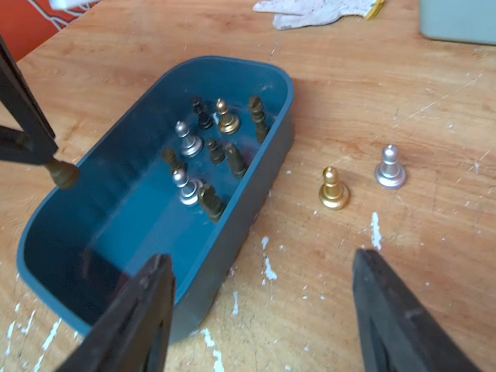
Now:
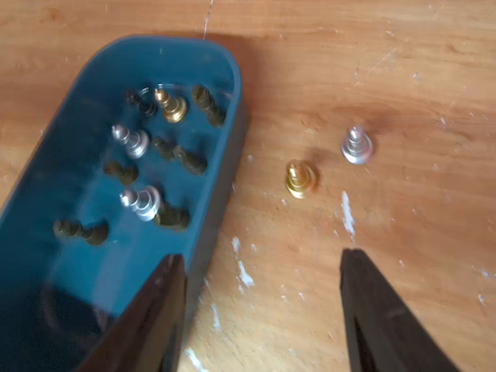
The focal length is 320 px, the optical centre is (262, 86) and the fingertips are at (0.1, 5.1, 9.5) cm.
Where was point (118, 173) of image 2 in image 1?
[172, 161]
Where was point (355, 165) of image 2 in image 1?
[388, 191]
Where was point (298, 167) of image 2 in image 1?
[333, 177]
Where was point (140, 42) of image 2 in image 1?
[213, 61]
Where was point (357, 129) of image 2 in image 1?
[392, 152]
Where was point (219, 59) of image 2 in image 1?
[276, 81]
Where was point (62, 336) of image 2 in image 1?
[92, 288]
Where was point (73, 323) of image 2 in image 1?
[103, 281]
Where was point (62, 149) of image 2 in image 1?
[127, 140]
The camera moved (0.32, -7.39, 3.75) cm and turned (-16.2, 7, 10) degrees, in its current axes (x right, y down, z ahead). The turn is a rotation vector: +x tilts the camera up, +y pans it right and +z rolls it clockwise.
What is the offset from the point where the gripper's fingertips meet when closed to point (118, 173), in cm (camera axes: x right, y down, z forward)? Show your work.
Same point in image 1: (172, 161)
Lens distortion: small
Without the rotation = (172, 161) rotated by (16.2, -7, -10) degrees = (139, 89)
Disparity in y = 89 - 173 = -84 px
Pixels from centre = 89 - 86 = 3 px
Depth = (focal length * move down - pixels from centre * move ahead) / disparity = (320 * (-7.39) - 3 * 3.75) / (-84) = (-2364.8 - 11.25) / (-84) = -2376.05 / (-84) = 28.3 cm
Right of the camera: about -12.7 cm
Down from the camera: about 7.1 cm
Offset = (right, down, depth) - fingertips = (-12.7, 7.1, 28.3) - (0.1, 5.1, 9.5) = (-12.8, 2.0, 18.8) cm
Would the fingertips close on that exact spot? no
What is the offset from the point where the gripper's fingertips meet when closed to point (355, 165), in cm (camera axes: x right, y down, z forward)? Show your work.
Same point in image 1: (388, 191)
Lens distortion: small
Without the rotation = (388, 191) rotated by (16.2, -7, -10) degrees = (348, 77)
Disparity in y = 77 - 165 = -88 px
Pixels from centre = 77 - 86 = -9 px
Depth = (focal length * move down - pixels from centre * move ahead) / disparity = (320 * (-7.39) - (-9) * 3.75) / (-88) = (-2364.8 - (-33.75)) / (-88) = -2331.05 / (-88) = 26.5 cm
Right of the camera: about 7.7 cm
Down from the camera: about 6.1 cm
Offset = (right, down, depth) - fingertips = (7.7, 6.1, 26.5) - (0.1, 5.1, 9.5) = (7.6, 1.0, 17.0) cm
Would the fingertips close on that exact spot? no
